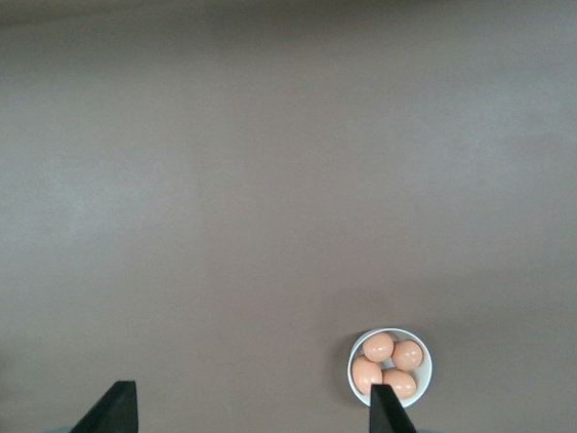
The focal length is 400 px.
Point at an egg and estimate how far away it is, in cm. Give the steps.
Pixel: (377, 348)
Edges: (365, 354), (393, 340)
Apparent span = √((393 - 365)² + (354 - 340)²) = 31 px
Actual span ≈ 4.4 cm
Distance = focal length × actual span / apparent span = 400 × 4.4 / 31 = 56.8 cm
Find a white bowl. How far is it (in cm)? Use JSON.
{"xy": [420, 374], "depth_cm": 55.5}
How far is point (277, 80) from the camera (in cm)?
55.9
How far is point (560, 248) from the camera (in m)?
0.58
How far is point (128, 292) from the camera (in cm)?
57.9
